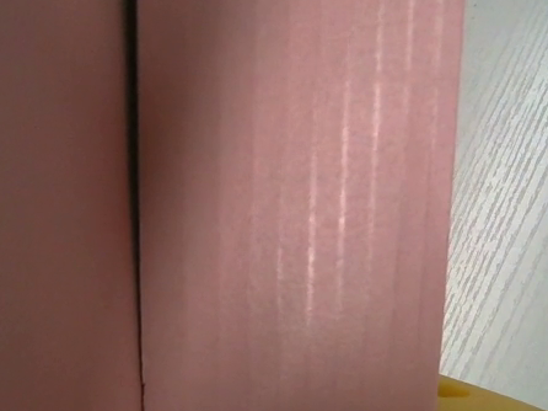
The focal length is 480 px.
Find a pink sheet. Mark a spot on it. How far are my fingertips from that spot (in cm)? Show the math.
Where the fingertips would meet: pixel (296, 391), depth ≈ 9.3 cm
Pink sheet: pixel (299, 39), depth ≈ 5.8 cm
Forward = object depth - fingertip depth = 5.8 - 9.3 = -3.5 cm
Right of the fingertips ≈ 0.0 cm
Down from the fingertips ≈ -5.6 cm
Distance = √(forward² + right² + down²) = √((-3.5)² + 0.0² + (-5.6)²) = 6.6 cm
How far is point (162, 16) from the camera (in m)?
0.06
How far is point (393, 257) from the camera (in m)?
0.06
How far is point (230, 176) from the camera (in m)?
0.06
